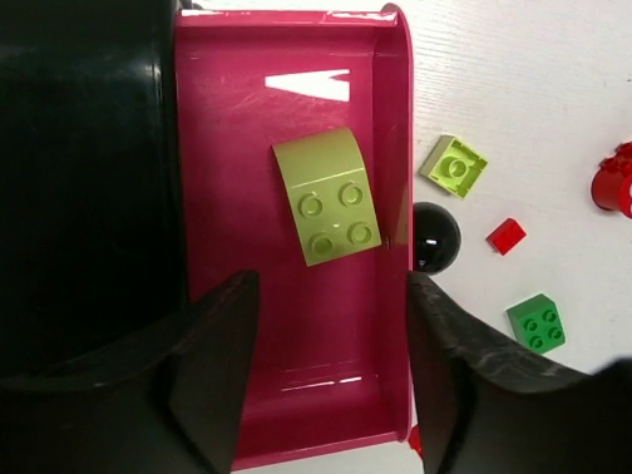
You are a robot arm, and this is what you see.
From the camera's viewpoint, should the black knob seen at (437,233) be moved left or right to close the sideways gap to the lime brick seen at (322,166)?
[1] right [2] left
[2] left

Looking through the back of a transparency of this image, is the black knob seen at (437,233) on the right or left of the lime brick seen at (322,166)?
[1] left [2] right
[1] left

